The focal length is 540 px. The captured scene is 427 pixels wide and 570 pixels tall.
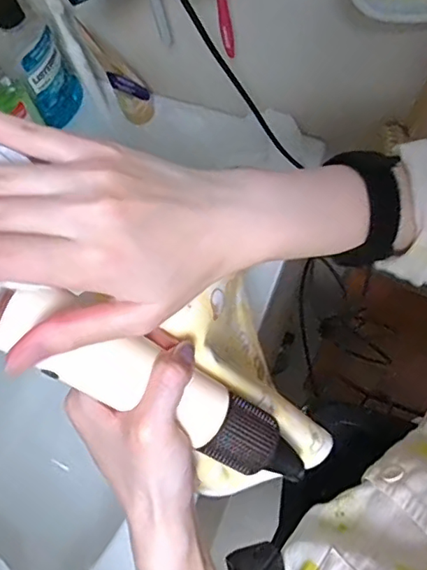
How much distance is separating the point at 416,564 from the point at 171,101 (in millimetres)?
722

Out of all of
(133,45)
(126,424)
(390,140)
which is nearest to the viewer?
(126,424)

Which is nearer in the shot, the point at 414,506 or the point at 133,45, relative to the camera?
the point at 414,506

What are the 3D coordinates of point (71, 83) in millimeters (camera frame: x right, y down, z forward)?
(-217, -315, 828)

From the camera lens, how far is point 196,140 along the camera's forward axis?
2.735 ft

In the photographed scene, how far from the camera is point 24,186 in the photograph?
0.210 metres

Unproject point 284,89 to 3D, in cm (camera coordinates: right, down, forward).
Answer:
(9.9, -27.4, 71.8)

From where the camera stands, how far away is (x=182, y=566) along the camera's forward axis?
0.941 ft

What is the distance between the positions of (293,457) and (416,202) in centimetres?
17.6

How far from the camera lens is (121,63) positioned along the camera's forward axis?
811 mm

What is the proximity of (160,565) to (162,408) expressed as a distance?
0.084 m

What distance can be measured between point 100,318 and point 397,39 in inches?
20.23

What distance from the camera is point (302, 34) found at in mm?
634

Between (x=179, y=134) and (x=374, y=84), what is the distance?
32.5 centimetres

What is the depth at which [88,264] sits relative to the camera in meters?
0.209

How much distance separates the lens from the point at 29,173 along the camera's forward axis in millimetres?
214

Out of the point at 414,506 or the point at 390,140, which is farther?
the point at 390,140

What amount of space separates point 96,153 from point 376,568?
269mm

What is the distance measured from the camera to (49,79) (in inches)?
30.74

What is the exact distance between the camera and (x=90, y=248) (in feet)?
0.682

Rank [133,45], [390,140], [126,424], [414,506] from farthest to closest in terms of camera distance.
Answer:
1. [133,45]
2. [390,140]
3. [414,506]
4. [126,424]

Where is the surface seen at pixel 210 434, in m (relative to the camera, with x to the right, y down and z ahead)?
(-0.001, 0.079, 0.300)
